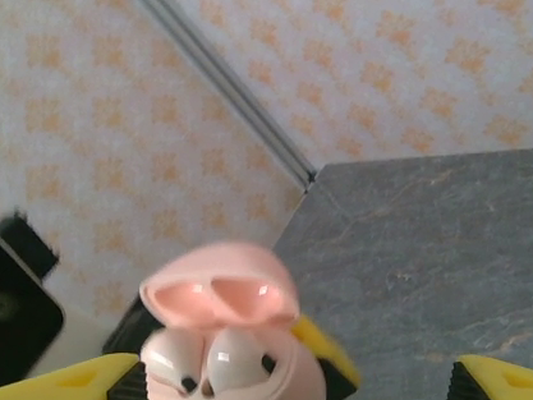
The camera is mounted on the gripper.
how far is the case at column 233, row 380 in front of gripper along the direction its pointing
1.4 centimetres
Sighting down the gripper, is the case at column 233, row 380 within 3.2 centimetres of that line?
Yes
